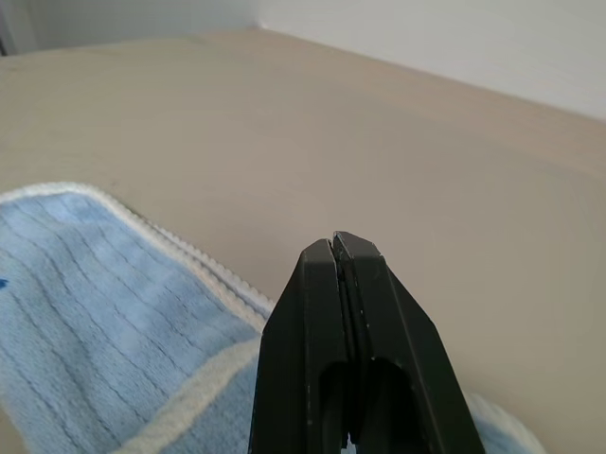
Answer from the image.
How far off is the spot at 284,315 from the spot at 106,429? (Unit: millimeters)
113 millimetres
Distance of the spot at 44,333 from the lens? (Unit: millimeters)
168 millimetres
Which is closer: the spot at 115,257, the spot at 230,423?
The spot at 230,423
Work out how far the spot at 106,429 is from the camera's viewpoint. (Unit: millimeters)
136 millimetres
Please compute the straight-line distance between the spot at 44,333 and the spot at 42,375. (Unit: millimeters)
23 millimetres
